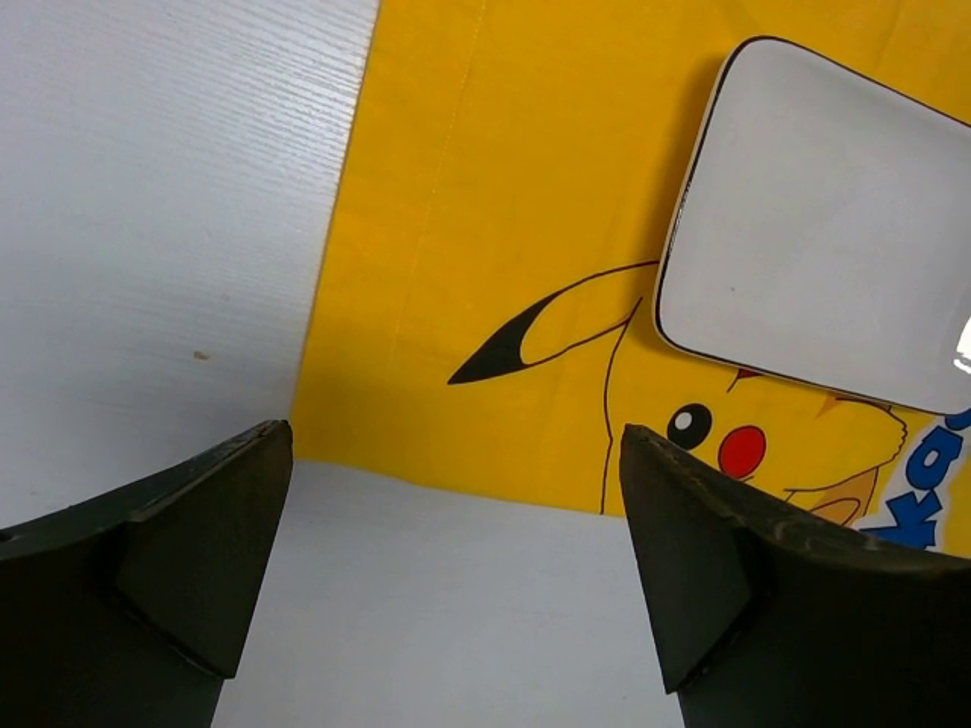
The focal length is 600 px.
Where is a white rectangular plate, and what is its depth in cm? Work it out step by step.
Position in the image: (826, 228)
Endpoints: (804, 381), (883, 85)
Size in pixels = √((883 - 804)² + (381 - 85)²) = 306 px
True size ≈ 15.6 cm
Depth = focal length × true size / size in pixels = 600 × 15.6 / 306 = 30.6 cm
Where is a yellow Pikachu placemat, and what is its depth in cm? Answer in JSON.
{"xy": [486, 228], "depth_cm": 29.2}
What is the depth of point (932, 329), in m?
0.357
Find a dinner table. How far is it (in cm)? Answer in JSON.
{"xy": [152, 228], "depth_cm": 25.7}
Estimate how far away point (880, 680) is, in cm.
5.7
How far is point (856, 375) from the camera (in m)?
0.346
